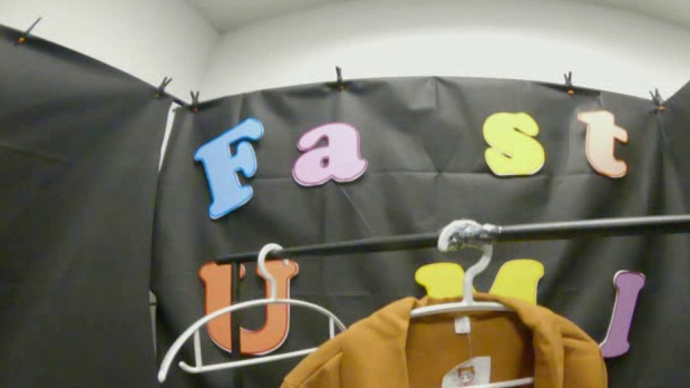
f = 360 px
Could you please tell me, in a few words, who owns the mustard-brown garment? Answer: I can't tell from the photo.
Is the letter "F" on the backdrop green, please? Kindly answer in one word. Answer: No
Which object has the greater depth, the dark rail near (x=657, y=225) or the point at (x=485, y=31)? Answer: The point at (x=485, y=31).
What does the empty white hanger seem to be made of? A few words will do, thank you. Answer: It looks like plastic.
